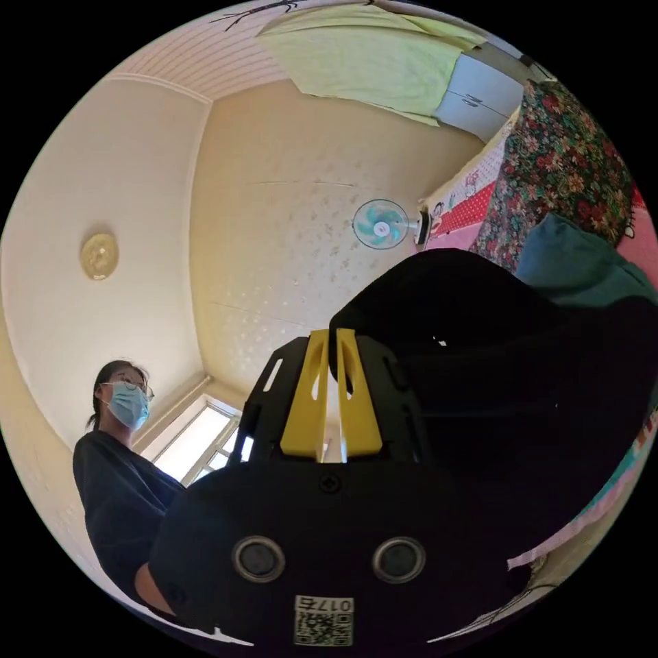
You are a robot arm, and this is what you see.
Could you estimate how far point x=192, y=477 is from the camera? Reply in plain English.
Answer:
The range from the camera to point x=192, y=477 is 1.63 m.
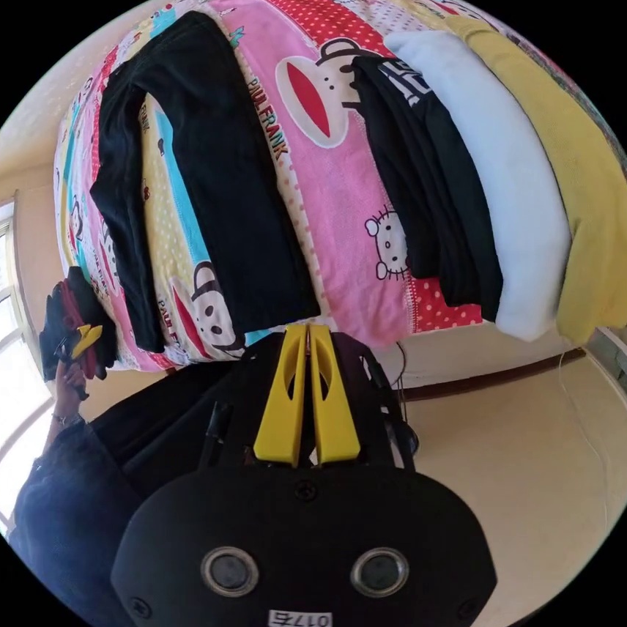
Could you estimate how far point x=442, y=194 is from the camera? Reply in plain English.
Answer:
The range from the camera to point x=442, y=194 is 0.18 m.
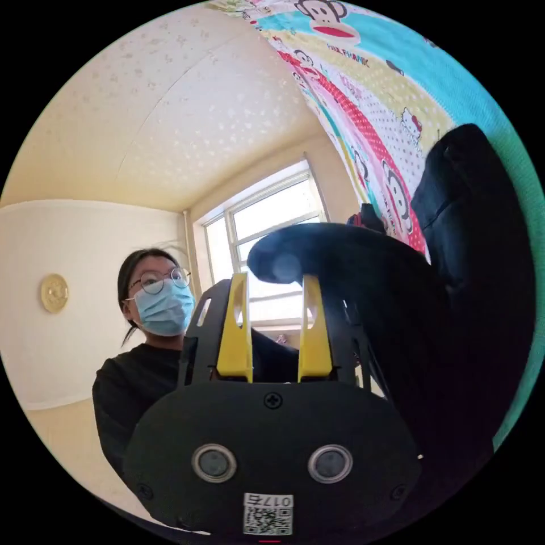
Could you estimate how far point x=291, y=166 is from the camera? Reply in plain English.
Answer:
The range from the camera to point x=291, y=166 is 1.50 m.
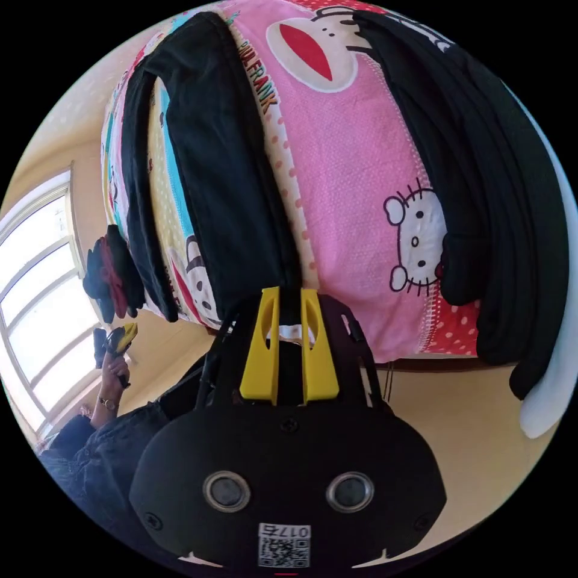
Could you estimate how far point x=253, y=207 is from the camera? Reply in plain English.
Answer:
The range from the camera to point x=253, y=207 is 0.16 m.
